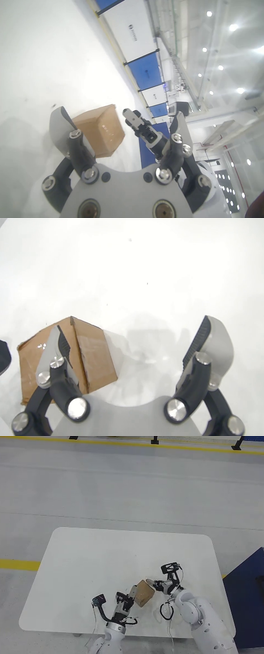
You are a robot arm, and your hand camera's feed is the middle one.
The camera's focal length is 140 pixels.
- How far back from the lens is the carton at (96, 357)?
a. 0.077 metres
b. 0.152 metres
- b.
- Which one is closer up, the point at (134, 382) or the point at (15, 337)?
a. the point at (15, 337)
b. the point at (134, 382)
- b.
- Is the point at (53, 385) less than 0.15 metres from the camera?
a. No
b. Yes
- b.
- For this image, is the camera closer to the point at (41, 300) or not, when compared with the point at (127, 294)?
a. No
b. Yes
- a.
- camera to the point at (206, 252) distance pls
a. 0.213 metres
b. 0.100 metres
- a.
